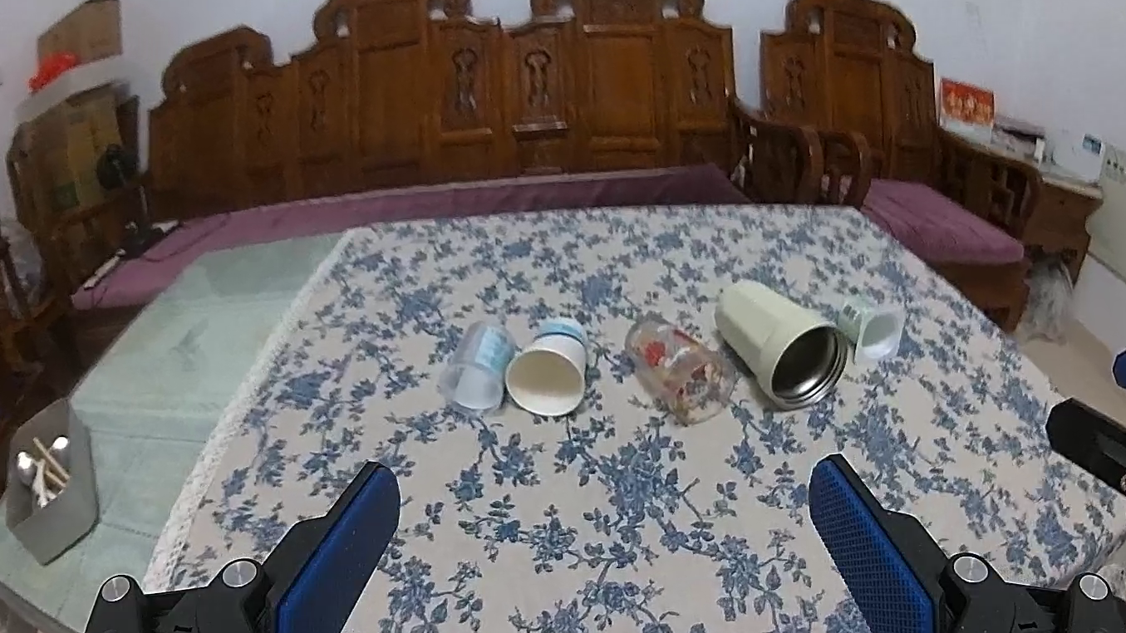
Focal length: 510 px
To grasp the white paper cup at (544, 379), the gripper must open about 3 inches.
Measured from the camera, the white paper cup at (544, 379) is 18 inches away.
